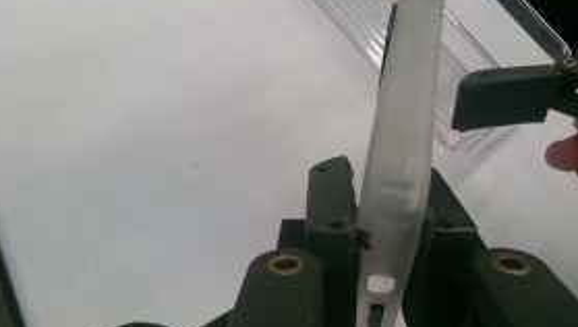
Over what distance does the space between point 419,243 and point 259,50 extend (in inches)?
9.93

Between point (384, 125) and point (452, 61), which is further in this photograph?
point (452, 61)

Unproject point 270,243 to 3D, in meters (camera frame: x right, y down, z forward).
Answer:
(-0.010, 0.043, 0.244)

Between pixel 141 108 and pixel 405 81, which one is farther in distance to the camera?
pixel 141 108

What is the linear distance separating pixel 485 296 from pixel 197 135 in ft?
0.71

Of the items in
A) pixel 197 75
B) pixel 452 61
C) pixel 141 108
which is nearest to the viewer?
pixel 141 108

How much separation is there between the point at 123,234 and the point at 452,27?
0.34 metres

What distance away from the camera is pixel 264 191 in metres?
0.26

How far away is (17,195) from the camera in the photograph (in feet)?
0.69

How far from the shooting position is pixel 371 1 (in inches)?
15.11

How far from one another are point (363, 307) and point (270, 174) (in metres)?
0.18

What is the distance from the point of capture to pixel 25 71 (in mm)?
243

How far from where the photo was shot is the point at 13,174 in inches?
8.48

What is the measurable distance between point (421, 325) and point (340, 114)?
0.24 meters

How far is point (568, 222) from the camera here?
0.34 meters

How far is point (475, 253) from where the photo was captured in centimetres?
7.4

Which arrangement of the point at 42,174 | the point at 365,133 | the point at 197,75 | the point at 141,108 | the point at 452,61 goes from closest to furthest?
the point at 42,174
the point at 141,108
the point at 197,75
the point at 365,133
the point at 452,61

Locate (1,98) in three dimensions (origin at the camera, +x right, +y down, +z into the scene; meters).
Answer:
(-0.140, -0.031, 0.232)

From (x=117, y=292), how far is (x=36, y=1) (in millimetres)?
173

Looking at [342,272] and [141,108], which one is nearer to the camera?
[342,272]

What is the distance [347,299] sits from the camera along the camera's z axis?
0.08 metres

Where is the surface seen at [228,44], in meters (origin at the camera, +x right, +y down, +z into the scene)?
(-0.039, -0.078, 0.304)

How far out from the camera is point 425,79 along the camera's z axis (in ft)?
0.30
